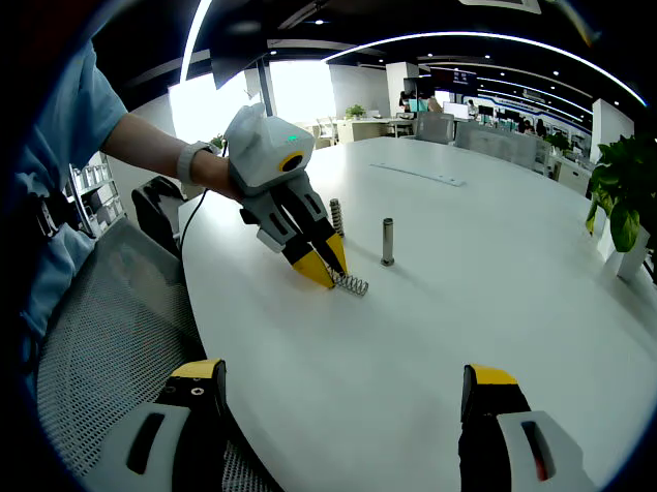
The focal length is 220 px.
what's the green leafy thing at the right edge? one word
Plant
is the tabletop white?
Yes, it's white.
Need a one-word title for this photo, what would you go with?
Gripping
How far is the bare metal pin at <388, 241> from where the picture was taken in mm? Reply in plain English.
The bare metal pin at <388, 241> has a depth from the camera of 237 mm.
